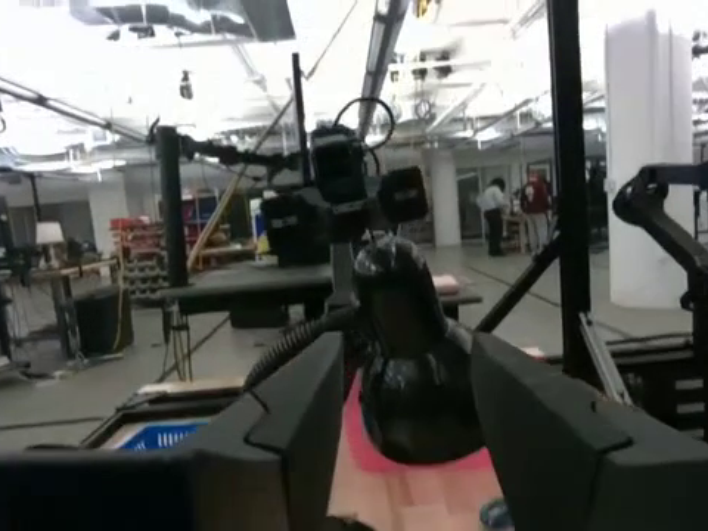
### distance camera the spot at column 245, row 52
Tell me briefly.
Roughly 4.43 m from the viewpoint.

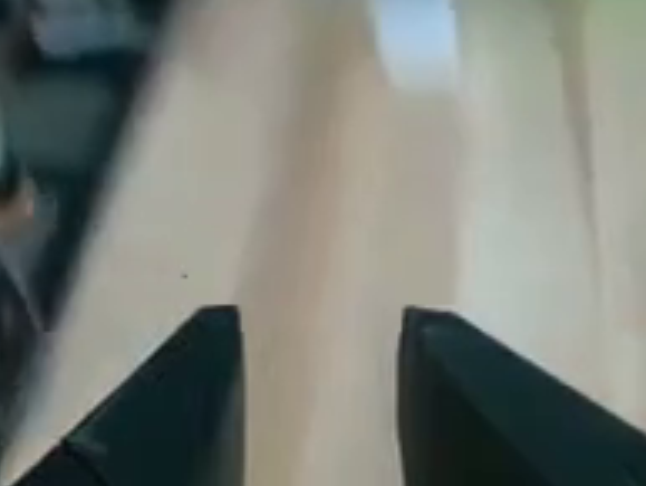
### distance camera the spot at column 339, row 383
Tell me briefly.
Roughly 0.35 m from the viewpoint.

